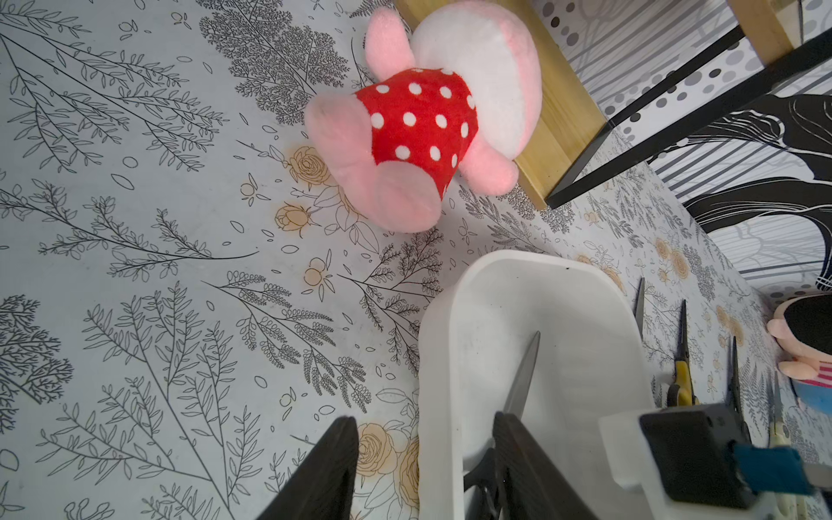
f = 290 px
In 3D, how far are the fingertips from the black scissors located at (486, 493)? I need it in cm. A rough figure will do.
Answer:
About 14 centimetres straight-line.
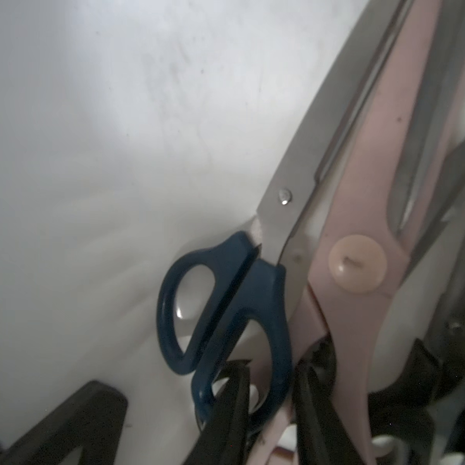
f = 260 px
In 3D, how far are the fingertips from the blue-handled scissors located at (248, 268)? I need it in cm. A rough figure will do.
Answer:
About 4 centimetres straight-line.
